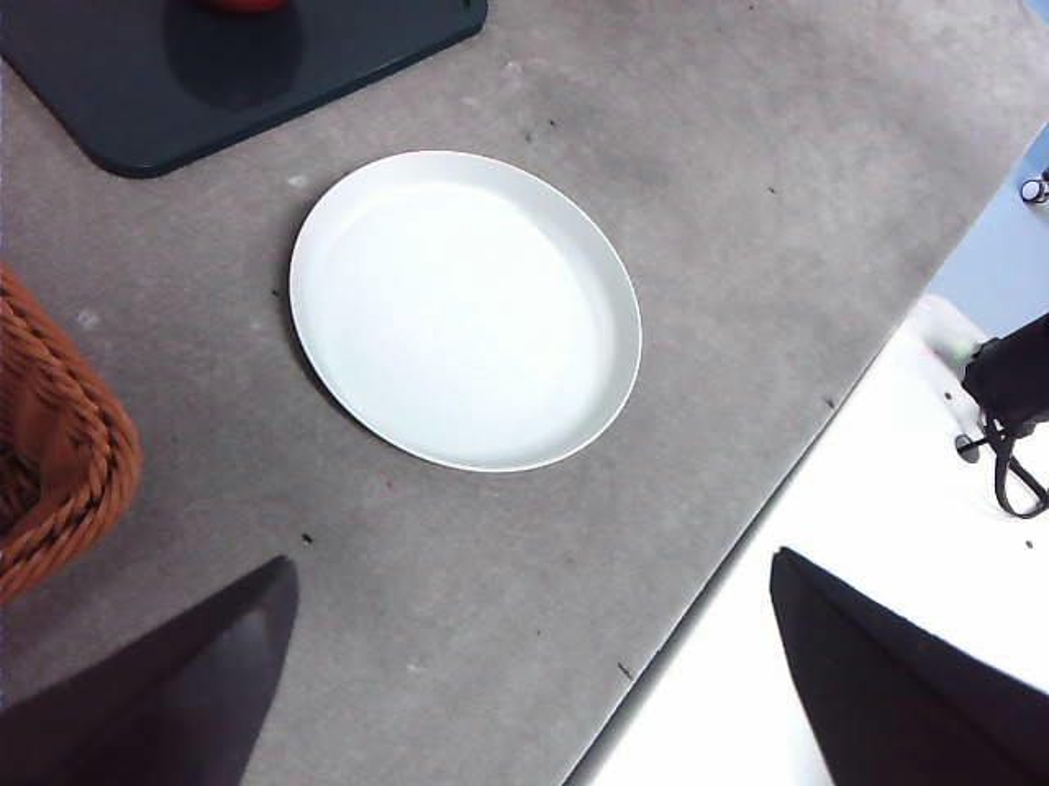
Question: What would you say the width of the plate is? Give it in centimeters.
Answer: 18.9 cm.

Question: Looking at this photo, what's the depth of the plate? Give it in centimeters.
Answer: 39.6 cm.

